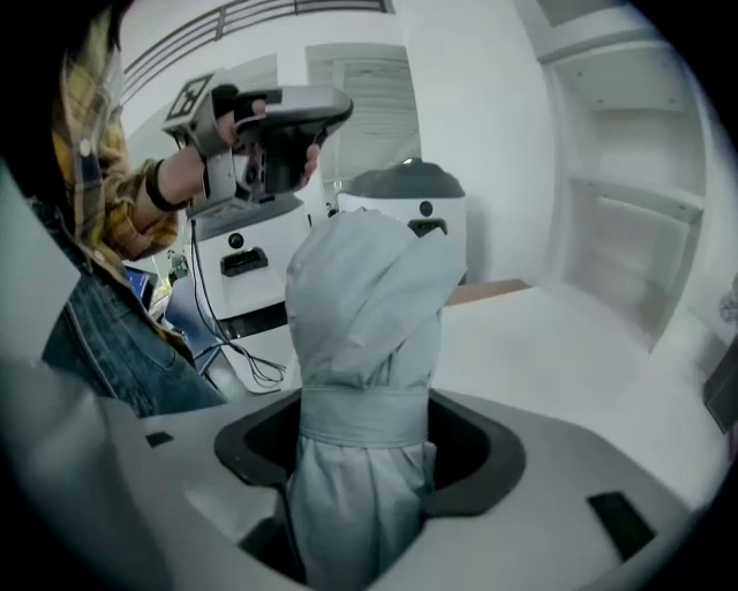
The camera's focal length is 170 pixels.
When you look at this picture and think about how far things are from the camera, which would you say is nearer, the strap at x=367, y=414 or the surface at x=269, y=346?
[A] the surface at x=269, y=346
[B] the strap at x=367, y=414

[B] the strap at x=367, y=414

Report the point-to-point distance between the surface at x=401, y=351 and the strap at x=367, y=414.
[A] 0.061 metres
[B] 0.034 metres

[B] 0.034 metres

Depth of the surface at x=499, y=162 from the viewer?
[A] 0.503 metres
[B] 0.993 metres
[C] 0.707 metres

[A] 0.503 metres

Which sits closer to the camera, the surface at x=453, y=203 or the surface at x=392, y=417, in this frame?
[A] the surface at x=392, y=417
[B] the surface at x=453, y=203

[A] the surface at x=392, y=417

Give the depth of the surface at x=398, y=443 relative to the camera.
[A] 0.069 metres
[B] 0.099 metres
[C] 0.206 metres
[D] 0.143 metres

[A] 0.069 metres

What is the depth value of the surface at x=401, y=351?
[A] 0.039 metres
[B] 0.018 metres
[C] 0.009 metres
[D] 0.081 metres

[D] 0.081 metres

